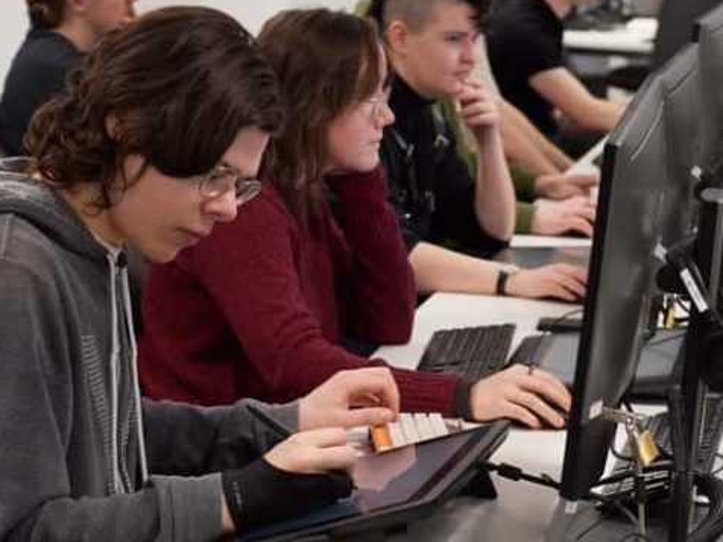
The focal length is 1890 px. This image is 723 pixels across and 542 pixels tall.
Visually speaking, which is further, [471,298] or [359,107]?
[471,298]

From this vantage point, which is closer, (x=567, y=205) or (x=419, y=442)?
(x=419, y=442)

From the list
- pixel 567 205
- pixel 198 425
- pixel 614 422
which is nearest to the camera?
pixel 614 422

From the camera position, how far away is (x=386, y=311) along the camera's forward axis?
2.90 metres

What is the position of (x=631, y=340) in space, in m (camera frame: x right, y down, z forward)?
(0.27, 0.07, 1.92)

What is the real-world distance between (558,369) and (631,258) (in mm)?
834

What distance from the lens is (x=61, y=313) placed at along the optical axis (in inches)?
71.8

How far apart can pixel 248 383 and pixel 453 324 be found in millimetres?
572

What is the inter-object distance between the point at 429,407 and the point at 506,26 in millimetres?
2854

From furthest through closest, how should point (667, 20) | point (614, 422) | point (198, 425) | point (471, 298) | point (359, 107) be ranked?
point (667, 20)
point (471, 298)
point (359, 107)
point (198, 425)
point (614, 422)

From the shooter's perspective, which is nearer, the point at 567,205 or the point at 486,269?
the point at 486,269

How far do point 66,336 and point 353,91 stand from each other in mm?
906

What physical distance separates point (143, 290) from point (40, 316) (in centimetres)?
90

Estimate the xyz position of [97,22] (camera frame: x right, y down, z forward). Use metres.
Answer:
(-0.63, -0.60, 4.57)

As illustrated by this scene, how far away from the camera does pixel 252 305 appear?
2.46 meters

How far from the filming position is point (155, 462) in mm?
2236

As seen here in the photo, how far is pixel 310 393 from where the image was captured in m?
2.29

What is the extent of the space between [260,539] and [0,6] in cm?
414

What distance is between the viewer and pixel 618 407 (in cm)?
196

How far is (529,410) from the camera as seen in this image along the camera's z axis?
2.33m

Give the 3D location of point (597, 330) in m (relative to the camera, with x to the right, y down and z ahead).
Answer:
(0.22, 0.05, 1.72)

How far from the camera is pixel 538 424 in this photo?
236cm

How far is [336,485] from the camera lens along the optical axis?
1.90 meters
